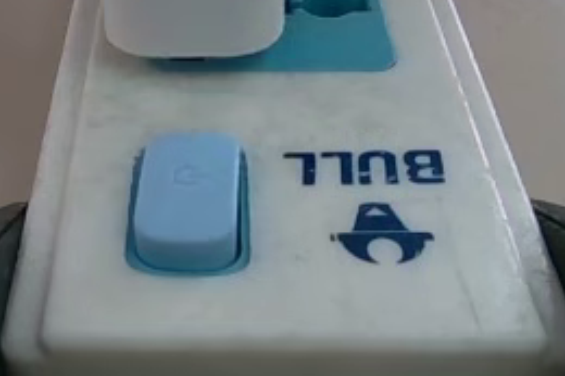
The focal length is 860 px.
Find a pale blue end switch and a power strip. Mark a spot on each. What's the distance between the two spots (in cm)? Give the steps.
Pale blue end switch: pixel (183, 222), depth ≈ 8.8 cm
Power strip: pixel (387, 320), depth ≈ 8.2 cm
Offset across the image ≈ 2.2 cm
Depth offset = 8.8 - 8.2 = 0.6 cm
Distance = √(offset across the image² + depth offset²) = √(2.2² + 0.6²) = 2.3 cm
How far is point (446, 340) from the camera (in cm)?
8.0
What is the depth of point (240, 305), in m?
0.084
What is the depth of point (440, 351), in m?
0.080
